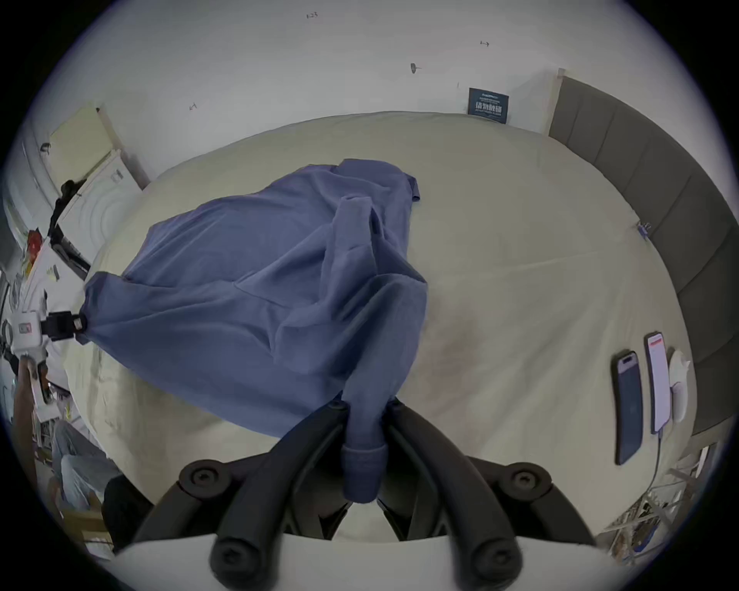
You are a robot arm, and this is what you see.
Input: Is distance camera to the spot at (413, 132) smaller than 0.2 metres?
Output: no
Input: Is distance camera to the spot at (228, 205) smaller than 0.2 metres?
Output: no
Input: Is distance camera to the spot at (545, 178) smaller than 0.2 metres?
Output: no
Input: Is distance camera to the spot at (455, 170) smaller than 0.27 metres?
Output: no
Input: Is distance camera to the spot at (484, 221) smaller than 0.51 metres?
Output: yes
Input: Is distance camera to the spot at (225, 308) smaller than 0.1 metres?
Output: no
